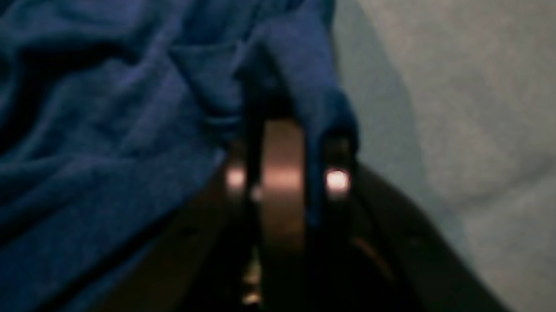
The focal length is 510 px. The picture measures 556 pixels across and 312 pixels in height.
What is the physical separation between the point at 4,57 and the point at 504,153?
148mm

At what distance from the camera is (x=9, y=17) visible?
169mm

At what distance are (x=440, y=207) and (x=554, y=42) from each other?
4.9cm

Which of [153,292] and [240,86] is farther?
[240,86]

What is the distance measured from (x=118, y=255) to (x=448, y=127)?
94 millimetres

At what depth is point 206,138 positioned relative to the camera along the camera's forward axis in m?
0.135

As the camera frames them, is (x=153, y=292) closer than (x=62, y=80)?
Yes

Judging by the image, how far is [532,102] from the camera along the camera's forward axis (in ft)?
0.405

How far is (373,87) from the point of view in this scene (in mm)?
139

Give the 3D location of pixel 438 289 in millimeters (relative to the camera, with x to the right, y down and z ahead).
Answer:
(22, 18, 69)

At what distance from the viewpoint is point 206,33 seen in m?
0.140

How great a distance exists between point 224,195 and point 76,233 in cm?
7.0

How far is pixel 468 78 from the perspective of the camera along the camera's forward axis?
130 mm

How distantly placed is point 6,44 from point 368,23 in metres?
0.110

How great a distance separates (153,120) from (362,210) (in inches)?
2.85

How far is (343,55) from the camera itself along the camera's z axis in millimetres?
144

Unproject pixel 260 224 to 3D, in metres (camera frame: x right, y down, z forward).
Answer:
(-0.003, 0.012, 0.092)

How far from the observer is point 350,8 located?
146mm

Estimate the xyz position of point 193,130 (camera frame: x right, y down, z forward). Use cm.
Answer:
(-2.2, -0.7, 13.7)

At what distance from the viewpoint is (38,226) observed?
5.94 inches

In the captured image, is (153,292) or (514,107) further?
(514,107)
